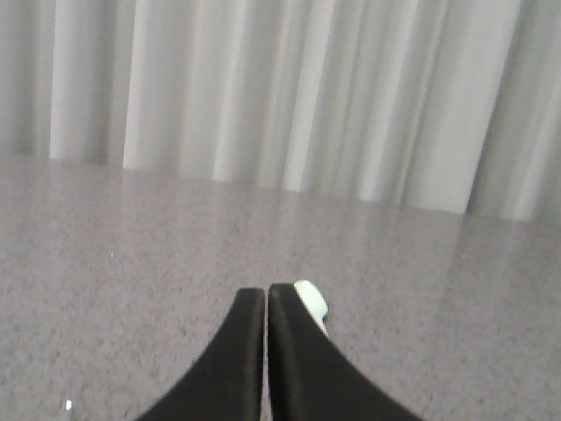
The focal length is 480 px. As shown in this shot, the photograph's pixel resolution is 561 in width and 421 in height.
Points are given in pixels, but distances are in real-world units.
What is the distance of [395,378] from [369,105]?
0.516 meters

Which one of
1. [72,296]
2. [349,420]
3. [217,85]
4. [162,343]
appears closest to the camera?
[349,420]

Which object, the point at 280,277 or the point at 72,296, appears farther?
the point at 280,277

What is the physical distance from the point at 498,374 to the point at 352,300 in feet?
0.425

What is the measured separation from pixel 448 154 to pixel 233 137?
1.149ft

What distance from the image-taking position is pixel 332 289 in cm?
46.4

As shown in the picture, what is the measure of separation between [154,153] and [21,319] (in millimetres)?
464

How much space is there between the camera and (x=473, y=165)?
0.785m

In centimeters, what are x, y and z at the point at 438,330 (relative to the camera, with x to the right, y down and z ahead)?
(13.6, 10.3, 42.4)

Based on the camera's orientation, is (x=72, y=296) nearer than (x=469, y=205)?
Yes

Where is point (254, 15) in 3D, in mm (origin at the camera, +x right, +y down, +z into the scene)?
(-38, -288, 700)

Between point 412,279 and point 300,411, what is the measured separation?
47.3 centimetres

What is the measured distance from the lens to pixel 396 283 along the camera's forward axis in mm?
502

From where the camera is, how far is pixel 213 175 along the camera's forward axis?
77.4cm

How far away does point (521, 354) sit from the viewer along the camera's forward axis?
16.06 inches

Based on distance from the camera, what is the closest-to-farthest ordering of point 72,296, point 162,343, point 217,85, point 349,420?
point 349,420, point 162,343, point 72,296, point 217,85

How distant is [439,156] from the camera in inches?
31.41

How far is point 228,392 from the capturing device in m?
0.073

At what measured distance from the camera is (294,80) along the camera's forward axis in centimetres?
75.6

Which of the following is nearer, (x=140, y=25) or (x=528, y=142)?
(x=140, y=25)

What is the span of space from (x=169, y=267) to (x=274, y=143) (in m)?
0.390

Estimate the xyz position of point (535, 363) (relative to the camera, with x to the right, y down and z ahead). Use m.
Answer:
(0.204, 0.122, 0.399)

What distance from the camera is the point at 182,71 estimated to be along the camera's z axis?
0.757 m
